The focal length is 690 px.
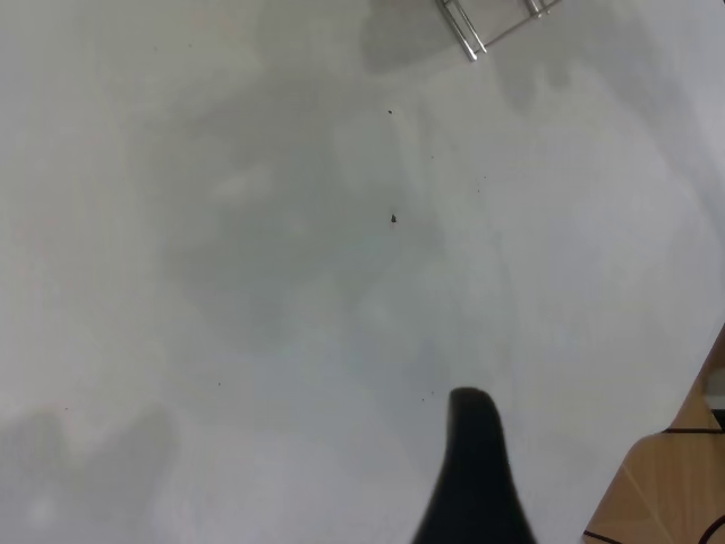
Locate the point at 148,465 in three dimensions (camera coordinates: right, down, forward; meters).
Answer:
(-0.094, 0.079, 0.298)

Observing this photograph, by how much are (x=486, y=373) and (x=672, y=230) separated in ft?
0.85

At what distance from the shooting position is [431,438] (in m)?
0.39

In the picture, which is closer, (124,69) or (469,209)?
(124,69)

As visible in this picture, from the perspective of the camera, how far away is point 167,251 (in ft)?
1.05

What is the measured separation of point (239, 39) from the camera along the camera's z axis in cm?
36.1

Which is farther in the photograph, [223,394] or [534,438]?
[534,438]

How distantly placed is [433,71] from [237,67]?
0.14 m

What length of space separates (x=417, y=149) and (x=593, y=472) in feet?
0.82

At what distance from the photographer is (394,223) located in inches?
15.87

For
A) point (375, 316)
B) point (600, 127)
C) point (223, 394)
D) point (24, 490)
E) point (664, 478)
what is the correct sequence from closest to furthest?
point (24, 490)
point (223, 394)
point (375, 316)
point (600, 127)
point (664, 478)

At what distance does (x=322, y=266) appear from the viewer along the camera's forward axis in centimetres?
36.8

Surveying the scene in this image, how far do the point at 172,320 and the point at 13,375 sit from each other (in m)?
0.07

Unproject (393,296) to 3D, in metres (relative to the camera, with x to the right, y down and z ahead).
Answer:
(0.013, 0.009, 0.393)

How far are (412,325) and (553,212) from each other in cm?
16.0

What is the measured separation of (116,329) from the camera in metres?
0.30

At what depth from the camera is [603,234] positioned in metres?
0.53

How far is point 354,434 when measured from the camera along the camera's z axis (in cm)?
36.3

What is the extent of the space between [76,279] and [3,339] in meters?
0.04

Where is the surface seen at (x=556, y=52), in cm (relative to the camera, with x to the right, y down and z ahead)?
(14.0, -17.2, 52.7)

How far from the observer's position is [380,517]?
0.36m

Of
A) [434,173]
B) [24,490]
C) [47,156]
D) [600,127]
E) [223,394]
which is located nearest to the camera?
[24,490]

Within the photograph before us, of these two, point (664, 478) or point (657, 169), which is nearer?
point (657, 169)
